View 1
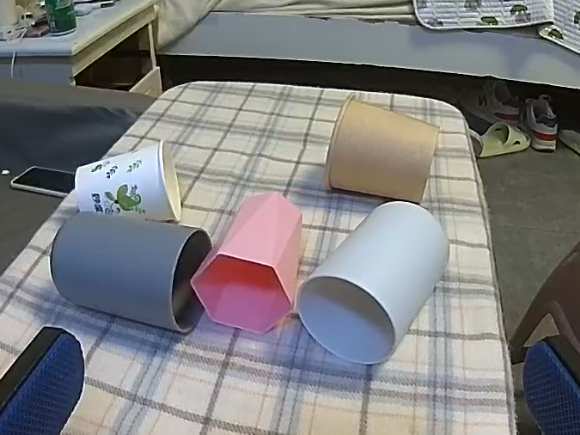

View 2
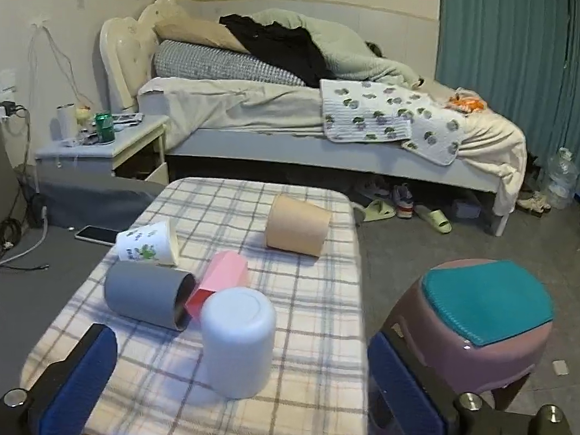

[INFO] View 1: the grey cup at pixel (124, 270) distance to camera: 32.4 centimeters.
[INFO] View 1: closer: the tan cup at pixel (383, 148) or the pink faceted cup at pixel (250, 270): The pink faceted cup.
